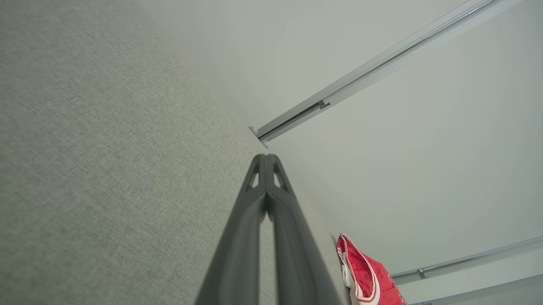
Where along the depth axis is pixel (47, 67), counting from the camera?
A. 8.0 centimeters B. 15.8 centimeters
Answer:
B
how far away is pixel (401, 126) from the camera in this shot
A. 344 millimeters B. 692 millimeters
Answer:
B
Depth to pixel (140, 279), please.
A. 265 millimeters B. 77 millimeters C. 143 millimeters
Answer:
C
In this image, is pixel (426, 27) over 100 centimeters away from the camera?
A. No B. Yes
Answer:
A
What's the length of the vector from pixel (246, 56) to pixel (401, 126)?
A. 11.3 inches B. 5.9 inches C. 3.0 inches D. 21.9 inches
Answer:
D
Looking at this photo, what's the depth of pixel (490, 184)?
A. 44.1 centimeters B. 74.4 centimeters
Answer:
B
